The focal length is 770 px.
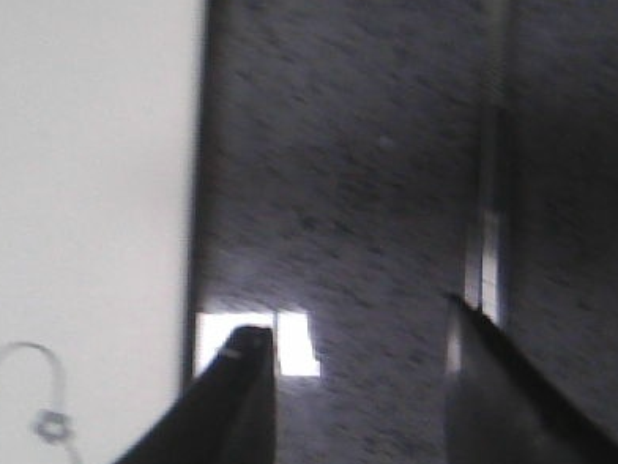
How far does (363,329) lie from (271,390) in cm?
14.3

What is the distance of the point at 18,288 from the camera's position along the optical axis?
25.2 centimetres

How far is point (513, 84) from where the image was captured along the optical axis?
9.46 inches

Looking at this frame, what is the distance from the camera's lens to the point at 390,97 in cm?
24.3

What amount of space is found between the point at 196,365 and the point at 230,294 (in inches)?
0.98

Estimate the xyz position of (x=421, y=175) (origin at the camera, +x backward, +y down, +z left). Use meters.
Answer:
(-0.244, -0.018, -0.036)

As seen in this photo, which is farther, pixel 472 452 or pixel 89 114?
pixel 89 114

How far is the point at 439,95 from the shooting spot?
0.793 feet

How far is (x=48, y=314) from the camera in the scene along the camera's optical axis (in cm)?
25.2

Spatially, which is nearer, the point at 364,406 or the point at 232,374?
the point at 232,374

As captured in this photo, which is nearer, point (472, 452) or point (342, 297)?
point (472, 452)

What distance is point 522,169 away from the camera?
24.3 centimetres

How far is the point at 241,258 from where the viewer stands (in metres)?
0.249

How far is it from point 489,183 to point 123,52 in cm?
12.2

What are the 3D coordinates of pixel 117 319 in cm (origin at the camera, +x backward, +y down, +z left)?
(-25.1, 2.7, 6.0)

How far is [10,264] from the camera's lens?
25.1 cm

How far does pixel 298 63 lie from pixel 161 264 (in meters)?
0.076

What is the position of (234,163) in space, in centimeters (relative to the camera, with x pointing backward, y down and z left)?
(-24.7, -2.2, 2.4)

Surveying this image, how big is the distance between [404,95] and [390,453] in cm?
11.4

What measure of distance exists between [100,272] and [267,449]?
15.5cm

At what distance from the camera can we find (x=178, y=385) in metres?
0.251
